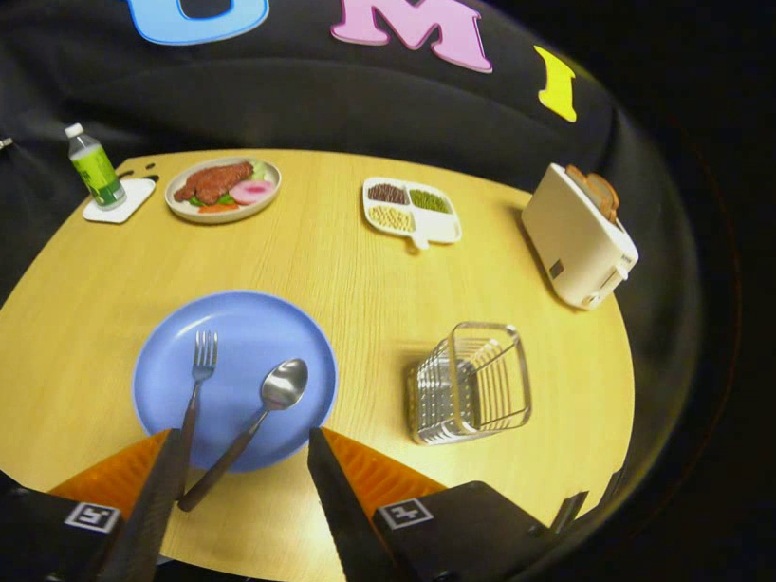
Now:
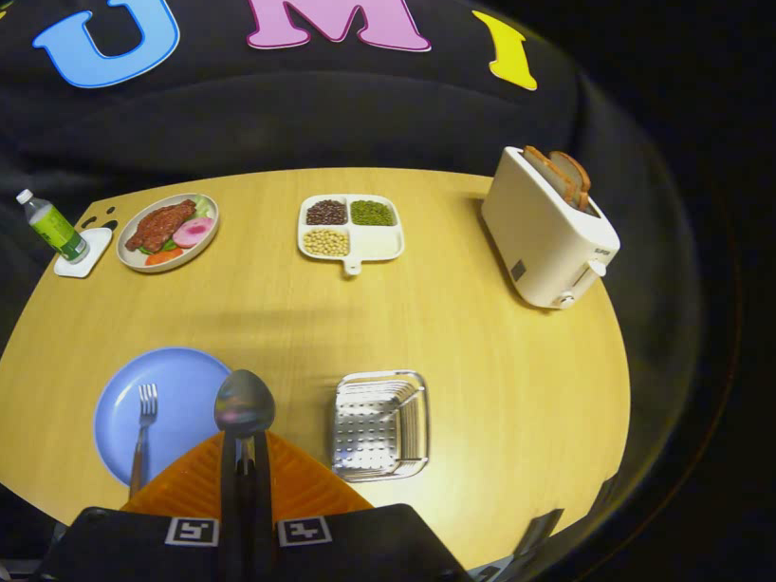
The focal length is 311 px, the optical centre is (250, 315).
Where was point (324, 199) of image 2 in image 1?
[384, 183]
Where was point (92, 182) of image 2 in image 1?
[131, 139]
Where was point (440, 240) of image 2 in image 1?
[487, 235]
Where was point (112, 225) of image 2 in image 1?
[154, 178]
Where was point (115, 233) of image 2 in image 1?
[159, 184]
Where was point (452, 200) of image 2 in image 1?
[493, 204]
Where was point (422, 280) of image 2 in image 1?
[476, 265]
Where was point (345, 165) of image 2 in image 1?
[398, 159]
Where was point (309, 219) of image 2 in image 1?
[372, 197]
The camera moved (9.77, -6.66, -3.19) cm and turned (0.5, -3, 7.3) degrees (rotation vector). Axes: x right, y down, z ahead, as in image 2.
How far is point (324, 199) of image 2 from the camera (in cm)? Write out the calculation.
Match in image 1: (384, 183)
Lens distortion: too large to triangulate
Depth ≈ 49.4 cm
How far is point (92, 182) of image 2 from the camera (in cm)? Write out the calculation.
Match in image 1: (131, 139)
Lens distortion: too large to triangulate
Depth ≈ 69.9 cm
